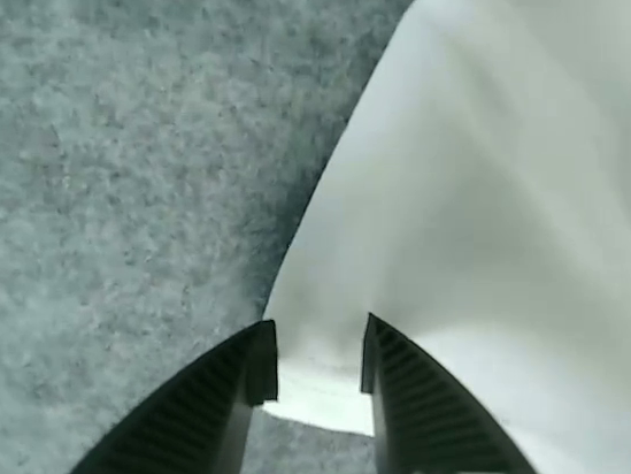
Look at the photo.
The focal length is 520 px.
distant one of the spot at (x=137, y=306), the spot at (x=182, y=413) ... The spot at (x=137, y=306).
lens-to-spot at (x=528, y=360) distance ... 13 centimetres.
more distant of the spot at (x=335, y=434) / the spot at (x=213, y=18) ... The spot at (x=335, y=434).
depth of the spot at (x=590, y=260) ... 12 centimetres.
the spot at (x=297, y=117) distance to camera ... 11 centimetres.
